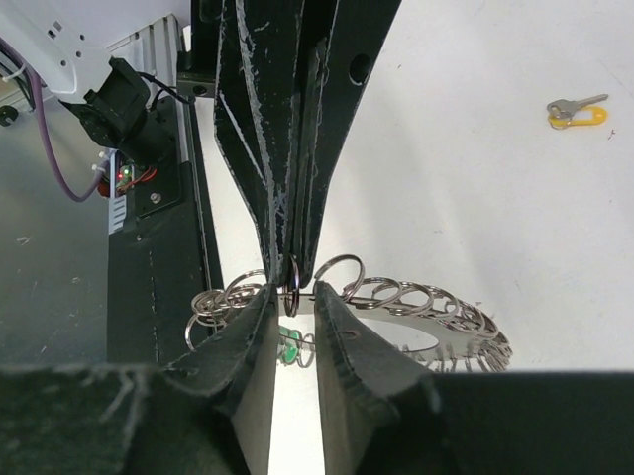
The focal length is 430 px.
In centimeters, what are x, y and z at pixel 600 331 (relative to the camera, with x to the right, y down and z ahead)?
(22.1, 7.3, 33.9)

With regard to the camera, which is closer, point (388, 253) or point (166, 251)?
point (388, 253)

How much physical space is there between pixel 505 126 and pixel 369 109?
15.1cm

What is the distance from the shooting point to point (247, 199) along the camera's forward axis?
0.18m

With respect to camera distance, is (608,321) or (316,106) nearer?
(316,106)

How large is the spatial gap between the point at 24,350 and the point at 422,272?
0.48m

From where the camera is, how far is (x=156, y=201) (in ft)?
1.77

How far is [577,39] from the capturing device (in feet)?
1.52

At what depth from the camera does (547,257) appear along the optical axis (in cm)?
37.4

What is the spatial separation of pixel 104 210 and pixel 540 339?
535mm

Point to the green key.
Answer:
[285, 348]

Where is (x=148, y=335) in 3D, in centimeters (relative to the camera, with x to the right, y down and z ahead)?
(-18.6, 10.9, 46.2)

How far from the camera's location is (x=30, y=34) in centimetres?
39.8

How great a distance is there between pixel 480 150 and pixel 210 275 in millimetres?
315

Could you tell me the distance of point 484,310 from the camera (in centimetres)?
37.1

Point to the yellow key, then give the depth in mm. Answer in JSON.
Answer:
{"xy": [577, 111], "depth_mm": 425}

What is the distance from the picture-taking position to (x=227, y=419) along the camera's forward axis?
0.159 ft

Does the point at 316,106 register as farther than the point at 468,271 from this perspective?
No

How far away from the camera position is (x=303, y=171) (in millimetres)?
150
